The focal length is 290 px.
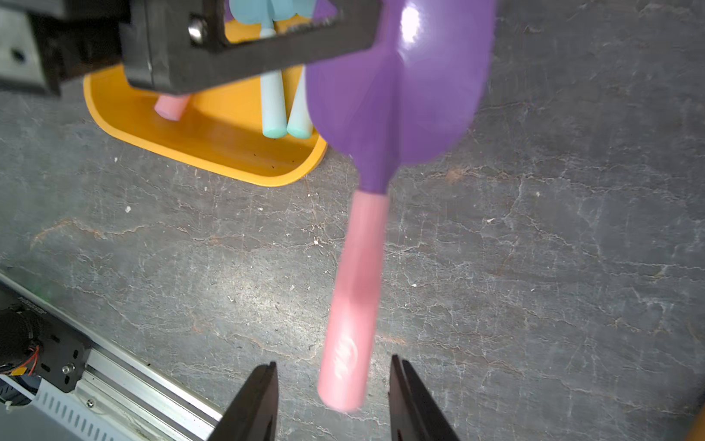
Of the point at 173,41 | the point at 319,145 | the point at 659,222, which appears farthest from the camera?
the point at 659,222

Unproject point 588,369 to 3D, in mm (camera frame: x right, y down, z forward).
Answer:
(220, 131, 292)

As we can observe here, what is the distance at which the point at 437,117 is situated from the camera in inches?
5.06

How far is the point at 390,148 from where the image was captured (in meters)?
0.13

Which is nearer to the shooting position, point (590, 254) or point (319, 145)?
point (319, 145)

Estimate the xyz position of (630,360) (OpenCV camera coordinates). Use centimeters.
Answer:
(25.4, 12.0, 28.9)

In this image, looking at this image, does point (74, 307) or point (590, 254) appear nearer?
point (590, 254)

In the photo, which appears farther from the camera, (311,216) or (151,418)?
(151,418)

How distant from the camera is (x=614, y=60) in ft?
0.94

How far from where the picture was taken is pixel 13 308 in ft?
1.09

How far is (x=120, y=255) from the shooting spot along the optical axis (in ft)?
1.10

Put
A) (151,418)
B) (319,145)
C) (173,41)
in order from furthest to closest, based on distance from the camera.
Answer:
1. (151,418)
2. (319,145)
3. (173,41)

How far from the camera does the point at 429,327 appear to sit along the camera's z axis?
0.997ft

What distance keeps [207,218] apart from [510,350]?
346mm

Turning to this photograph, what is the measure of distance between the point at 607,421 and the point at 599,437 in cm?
1.6

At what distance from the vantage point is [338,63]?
0.12 m

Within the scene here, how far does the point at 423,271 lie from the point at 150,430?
1.226ft

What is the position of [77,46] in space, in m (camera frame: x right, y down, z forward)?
(-0.074, -0.044, 0.073)

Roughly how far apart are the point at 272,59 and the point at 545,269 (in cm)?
30.1

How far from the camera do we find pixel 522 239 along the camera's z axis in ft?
0.97

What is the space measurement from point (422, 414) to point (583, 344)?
12.07 inches

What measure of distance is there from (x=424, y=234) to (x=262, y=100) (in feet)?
0.68

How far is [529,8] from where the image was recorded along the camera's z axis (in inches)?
11.48
